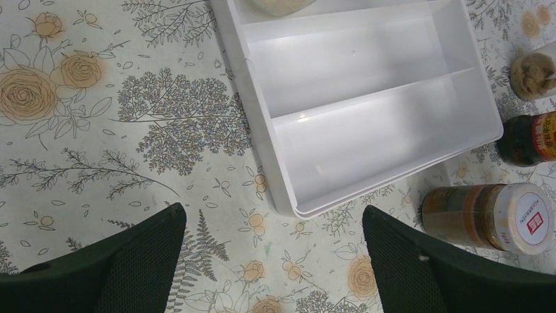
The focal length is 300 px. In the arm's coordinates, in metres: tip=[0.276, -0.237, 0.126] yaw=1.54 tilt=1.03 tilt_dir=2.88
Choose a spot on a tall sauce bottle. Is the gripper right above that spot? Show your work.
Tall sauce bottle: pixel (538, 141)
Spot straight below the gripper: (226, 209)
Offset right in the image ~ 0.347 m
Offset up in the image ~ 0.079 m
Image right, in the arm's axes = (cos(yaw), sin(yaw)) = (cos(1.54), sin(1.54)) = (0.031, 1.000)
Image up, in the arm's axes = (-sin(yaw), cos(yaw)) = (-1.000, 0.031)
Move = offset right * image right + offset up * image up = 0.347 * (0.031, 1.000) + 0.079 * (-1.000, 0.031) = (-0.068, 0.349) m
New position = tip + move = (0.276, -0.237) + (-0.068, 0.349) = (0.208, 0.112) m
Distance to move = sqrt((-0.068)**2 + 0.349**2) = 0.356 m
Lined up (within 0.02 m)? 0.356 >= 0.02, so no
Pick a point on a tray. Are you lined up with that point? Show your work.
Tray: pixel (362, 81)
Spot straight below the gripper: (226, 209)
Offset right in the image ~ 0.139 m
Offset up in the image ~ 0.134 m
Image right, in the arm's axes = (cos(yaw), sin(yaw)) = (cos(1.54), sin(1.54)) = (0.031, 1.000)
Image up, in the arm's axes = (-sin(yaw), cos(yaw)) = (-1.000, 0.031)
Move = offset right * image right + offset up * image up = 0.139 * (0.031, 1.000) + 0.134 * (-1.000, 0.031) = (-0.130, 0.143) m
New position = tip + move = (0.276, -0.237) + (-0.130, 0.143) = (0.146, -0.094) m
Distance to move = sqrt((-0.130)**2 + 0.143**2) = 0.193 m
Lined up (within 0.02 m)? 0.193 >= 0.02, so no
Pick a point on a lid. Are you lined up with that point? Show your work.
Lid: pixel (523, 211)
Spot straight below the gripper: (226, 209)
Offset right in the image ~ 0.229 m
Offset up in the image ~ -0.001 m
Image right, in the arm's axes = (cos(yaw), sin(yaw)) = (cos(1.54), sin(1.54)) = (0.031, 1.000)
Image up, in the arm's axes = (-sin(yaw), cos(yaw)) = (-1.000, 0.031)
Move = offset right * image right + offset up * image up = 0.229 * (0.031, 1.000) + (-0.001) * (-1.000, 0.031) = (0.008, 0.229) m
New position = tip + move = (0.276, -0.237) + (0.008, 0.229) = (0.284, -0.008) m
Distance to move = sqrt(0.008**2 + 0.229**2) = 0.229 m
Lined up (within 0.02 m)? 0.229 >= 0.02, so no
